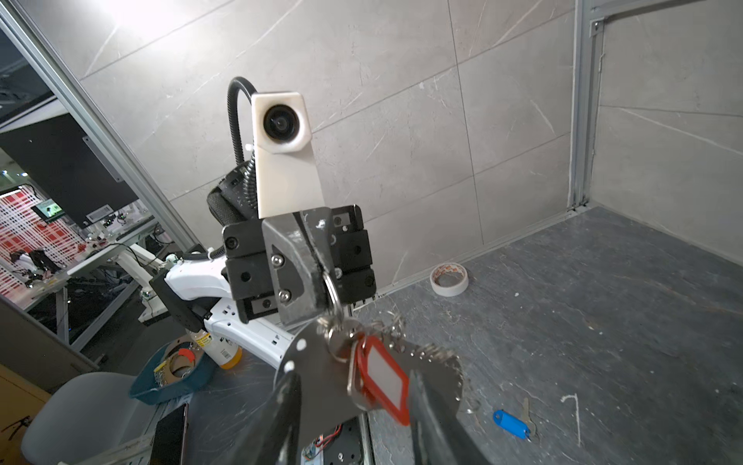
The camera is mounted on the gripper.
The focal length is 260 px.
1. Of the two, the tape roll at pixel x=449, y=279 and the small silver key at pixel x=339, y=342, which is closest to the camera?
The small silver key
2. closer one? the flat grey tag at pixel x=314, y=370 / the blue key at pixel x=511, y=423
The flat grey tag
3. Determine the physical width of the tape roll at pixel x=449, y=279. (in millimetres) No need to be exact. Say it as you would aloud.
Ninety-four millimetres
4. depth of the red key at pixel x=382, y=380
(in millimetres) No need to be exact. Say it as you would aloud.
Ninety-six millimetres
